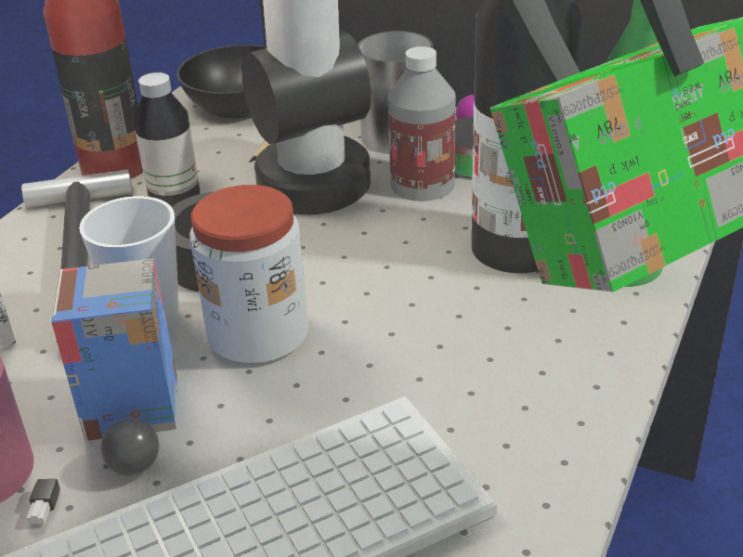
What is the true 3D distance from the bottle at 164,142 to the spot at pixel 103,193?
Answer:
103 mm.
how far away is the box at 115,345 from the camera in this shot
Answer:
760 mm.
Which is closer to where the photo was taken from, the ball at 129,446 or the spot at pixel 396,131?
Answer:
The ball at 129,446.
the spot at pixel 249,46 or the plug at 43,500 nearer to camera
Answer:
The plug at 43,500.
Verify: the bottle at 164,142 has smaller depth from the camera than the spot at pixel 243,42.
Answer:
Yes.
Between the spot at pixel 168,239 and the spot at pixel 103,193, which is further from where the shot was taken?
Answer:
The spot at pixel 103,193.
